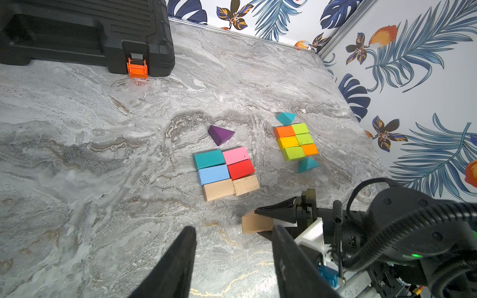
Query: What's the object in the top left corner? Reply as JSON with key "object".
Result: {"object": "black hard case with an orange latch"}
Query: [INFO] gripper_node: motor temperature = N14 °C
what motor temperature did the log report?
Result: N14 °C
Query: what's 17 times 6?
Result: 17 times 6 is 102.
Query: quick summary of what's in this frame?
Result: A black gripper holds a tan block over a grey marbled surface with small groups of colourful blocks, a black case and leaf-patterned material around the edge.
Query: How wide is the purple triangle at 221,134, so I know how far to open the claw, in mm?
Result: 50 mm
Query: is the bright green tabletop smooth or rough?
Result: Not green, it's grey and marbled.
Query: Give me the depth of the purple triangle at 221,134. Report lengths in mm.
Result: 382 mm
